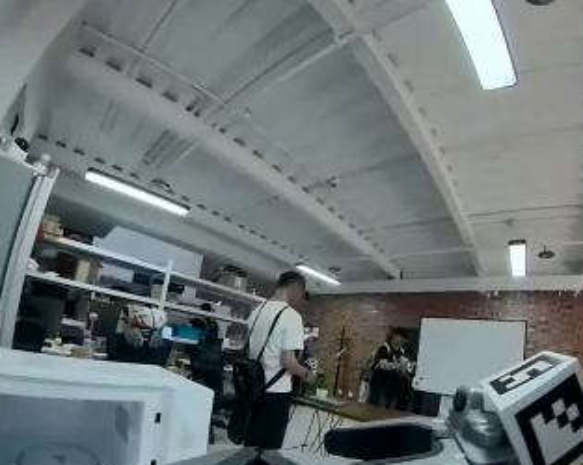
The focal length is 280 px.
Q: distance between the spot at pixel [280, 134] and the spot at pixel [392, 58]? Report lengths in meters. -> I'd say 1.22 meters.
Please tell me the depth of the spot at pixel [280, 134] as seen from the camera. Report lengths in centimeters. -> Roughly 269 centimeters.
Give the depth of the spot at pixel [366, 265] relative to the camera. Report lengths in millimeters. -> The spot at pixel [366, 265] sits about 5049 millimeters away.
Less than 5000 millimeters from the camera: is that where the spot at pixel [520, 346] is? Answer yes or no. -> Yes.
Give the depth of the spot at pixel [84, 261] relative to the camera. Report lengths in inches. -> It's roughly 122 inches from the lens.
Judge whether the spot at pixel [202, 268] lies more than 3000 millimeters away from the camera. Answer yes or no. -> Yes.
